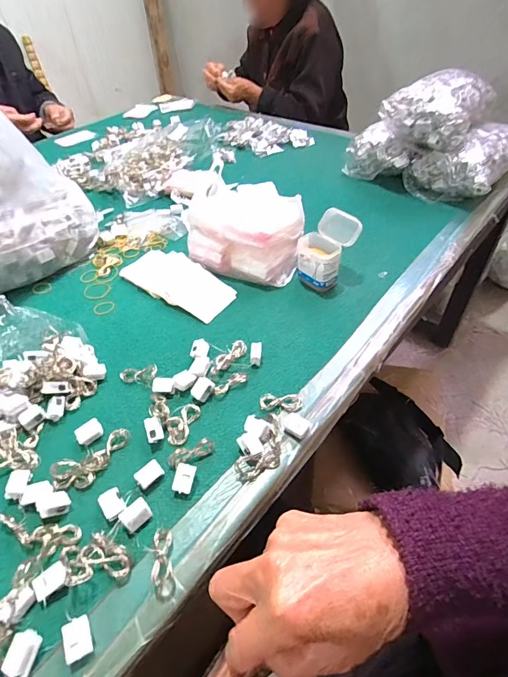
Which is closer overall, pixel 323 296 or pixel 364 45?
pixel 323 296

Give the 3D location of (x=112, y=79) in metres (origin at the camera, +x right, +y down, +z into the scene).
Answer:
(-0.805, -1.479, 2.177)

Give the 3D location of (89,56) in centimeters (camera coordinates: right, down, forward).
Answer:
(-88.9, -152.3, 205.8)

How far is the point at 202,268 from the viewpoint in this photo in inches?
25.11

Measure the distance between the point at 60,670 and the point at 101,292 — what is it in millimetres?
490

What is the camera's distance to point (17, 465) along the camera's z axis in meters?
0.421

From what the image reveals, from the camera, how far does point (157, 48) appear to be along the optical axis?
2246 millimetres

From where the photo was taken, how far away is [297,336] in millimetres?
546

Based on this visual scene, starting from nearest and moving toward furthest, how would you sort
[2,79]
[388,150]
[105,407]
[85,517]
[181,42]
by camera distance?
[85,517], [105,407], [388,150], [2,79], [181,42]

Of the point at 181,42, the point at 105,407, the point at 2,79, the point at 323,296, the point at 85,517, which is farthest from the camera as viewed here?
the point at 181,42

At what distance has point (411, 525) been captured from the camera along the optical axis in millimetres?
222

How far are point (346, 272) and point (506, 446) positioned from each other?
740mm

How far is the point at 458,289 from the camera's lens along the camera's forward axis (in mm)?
1118

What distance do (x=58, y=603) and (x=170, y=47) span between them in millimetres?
2735

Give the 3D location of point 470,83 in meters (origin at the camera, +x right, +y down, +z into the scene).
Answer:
(0.427, -0.504, 0.754)

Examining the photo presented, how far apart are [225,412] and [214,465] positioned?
0.222ft

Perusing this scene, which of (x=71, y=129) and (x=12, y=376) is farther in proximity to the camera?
(x=71, y=129)

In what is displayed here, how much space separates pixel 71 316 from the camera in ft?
1.972

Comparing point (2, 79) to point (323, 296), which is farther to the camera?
point (2, 79)

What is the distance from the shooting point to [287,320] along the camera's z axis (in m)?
0.572

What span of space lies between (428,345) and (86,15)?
7.638ft

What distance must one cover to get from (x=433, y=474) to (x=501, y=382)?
2.035 feet

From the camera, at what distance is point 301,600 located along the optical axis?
203mm
